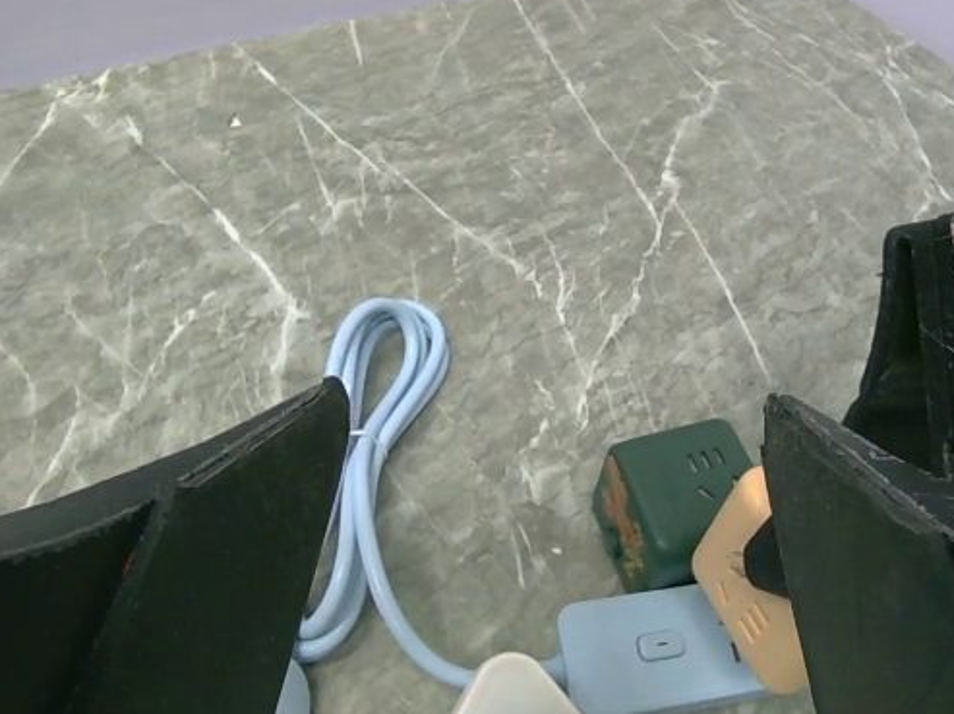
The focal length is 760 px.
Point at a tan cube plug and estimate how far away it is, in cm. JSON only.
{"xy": [755, 616], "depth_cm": 25.2}
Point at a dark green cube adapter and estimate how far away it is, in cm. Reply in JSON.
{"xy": [660, 490], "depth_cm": 30.5}
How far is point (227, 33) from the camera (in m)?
0.550
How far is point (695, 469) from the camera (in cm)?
31.5
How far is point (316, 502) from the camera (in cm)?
13.3
